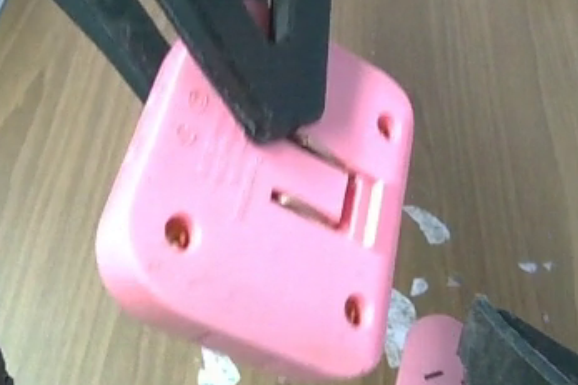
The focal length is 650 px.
**Question:** Measure the gap from the fingertips to the pink block at pixel [249, 249]. Answer in metres.
**Answer:** 0.019

